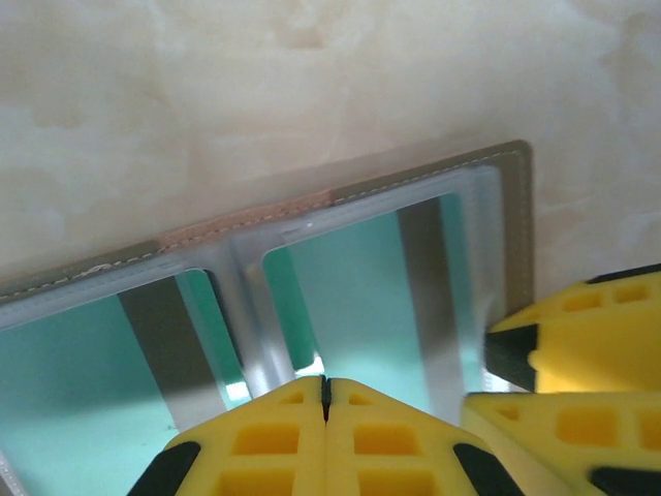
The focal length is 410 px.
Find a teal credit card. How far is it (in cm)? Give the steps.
Location: (370, 293)
Endpoints: (290, 355), (471, 301)
Size in the image = √((471 − 290)² + (355 − 301)²) = 189 px
Real size ≈ 5.5 cm
Distance from the camera = focal length × real size / size in the image = 410 × 5.5 / 189 = 11.9 cm
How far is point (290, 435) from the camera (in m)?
0.070
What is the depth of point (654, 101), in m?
0.131
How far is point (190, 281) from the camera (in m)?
0.096
